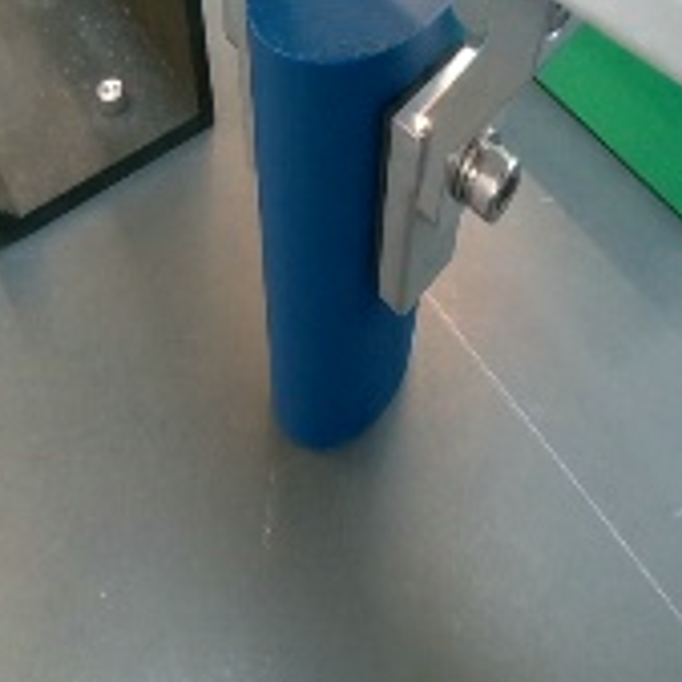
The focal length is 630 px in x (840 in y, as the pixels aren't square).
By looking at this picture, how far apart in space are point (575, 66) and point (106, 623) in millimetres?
215

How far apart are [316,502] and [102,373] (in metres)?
0.07

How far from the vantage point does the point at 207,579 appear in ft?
0.54

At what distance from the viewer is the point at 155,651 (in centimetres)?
15.6

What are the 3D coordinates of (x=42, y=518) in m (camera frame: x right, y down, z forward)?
(-0.082, 0.037, 0.170)

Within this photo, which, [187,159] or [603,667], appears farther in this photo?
[187,159]

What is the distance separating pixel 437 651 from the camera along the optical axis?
0.520 feet

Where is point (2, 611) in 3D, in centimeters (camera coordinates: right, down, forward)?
(-8.7, 5.2, 15.9)

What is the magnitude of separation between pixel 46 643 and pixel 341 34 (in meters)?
0.13

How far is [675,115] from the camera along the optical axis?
214mm

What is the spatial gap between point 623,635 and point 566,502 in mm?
28

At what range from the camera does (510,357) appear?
198 millimetres

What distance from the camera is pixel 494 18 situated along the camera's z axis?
0.10 metres

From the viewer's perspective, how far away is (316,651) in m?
0.16

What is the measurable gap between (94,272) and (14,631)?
89 mm

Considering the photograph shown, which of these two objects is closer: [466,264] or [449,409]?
[449,409]

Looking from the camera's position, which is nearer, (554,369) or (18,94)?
(554,369)

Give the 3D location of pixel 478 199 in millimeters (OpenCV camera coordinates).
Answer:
(26, -20, 120)

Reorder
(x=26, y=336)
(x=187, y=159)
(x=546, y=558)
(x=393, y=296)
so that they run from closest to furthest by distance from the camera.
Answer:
(x=393, y=296) < (x=546, y=558) < (x=26, y=336) < (x=187, y=159)

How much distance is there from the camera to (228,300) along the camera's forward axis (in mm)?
205

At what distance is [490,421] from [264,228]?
83 millimetres

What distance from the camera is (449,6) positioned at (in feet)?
0.39

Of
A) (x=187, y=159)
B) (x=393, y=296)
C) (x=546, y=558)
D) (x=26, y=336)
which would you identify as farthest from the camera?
(x=187, y=159)
